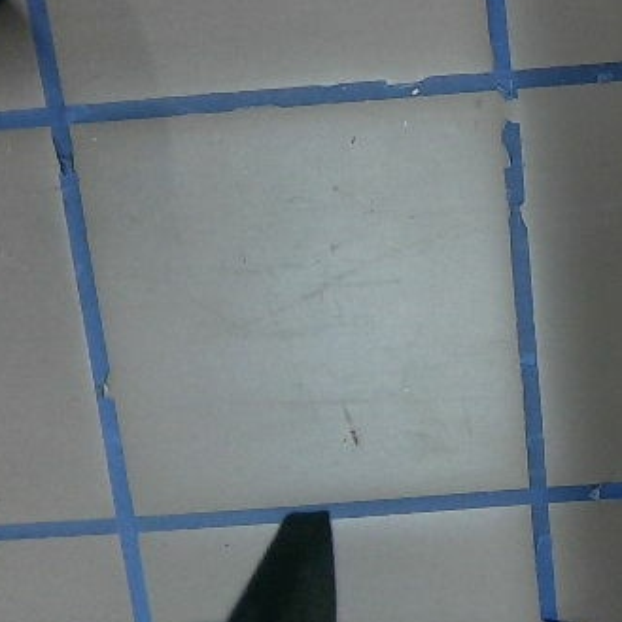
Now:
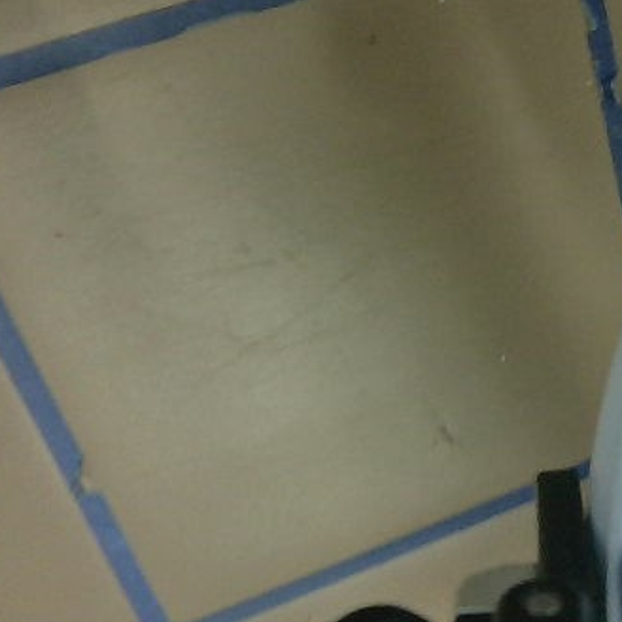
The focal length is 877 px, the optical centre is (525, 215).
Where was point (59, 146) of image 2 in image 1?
[146, 163]
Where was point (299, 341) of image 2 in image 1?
[263, 333]
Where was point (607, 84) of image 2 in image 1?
[516, 207]
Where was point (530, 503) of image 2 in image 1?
[405, 513]
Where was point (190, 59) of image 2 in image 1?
[235, 128]
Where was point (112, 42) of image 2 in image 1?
[192, 107]
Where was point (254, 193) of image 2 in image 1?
[256, 223]
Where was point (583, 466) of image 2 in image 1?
[451, 496]
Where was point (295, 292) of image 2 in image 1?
[268, 297]
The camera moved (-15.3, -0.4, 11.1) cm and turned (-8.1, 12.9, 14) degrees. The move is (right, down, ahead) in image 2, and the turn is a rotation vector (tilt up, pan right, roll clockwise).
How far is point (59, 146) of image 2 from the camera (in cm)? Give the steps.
Match in image 1: (146, 163)
Lens distortion: small
Corrected for the turn = (146, 163) rotated by (8.1, -12.9, -14) degrees = (-141, 156)
Parallax in x = -141 - 59 = -200 px
Pixels from centre = -141 - 525 = -666 px
Depth = (focal length · move right - pixels from centre · move ahead) / parallax = (877 · (-15.3) - (-666) · 11.1) / (-200) = (-13418.1 - (-7392.6)) / (-200) = -6025.5 / (-200) = 30.1 cm
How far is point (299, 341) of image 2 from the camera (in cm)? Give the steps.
Match in image 1: (263, 333)
Lens distortion: small
Corrected for the turn = (263, 333) rotated by (8.1, -12.9, -14) degrees = (61, 304)
Parallax in x = 61 - 299 = -238 px
Pixels from centre = 61 - 525 = -464 px
Depth = (focal length · move right - pixels from centre · move ahead) / parallax = (877 · (-15.3) - (-464) · 11.1) / (-238) = (-13418.1 - (-5150.4)) / (-238) = -8267.7 / (-238) = 34.7 cm
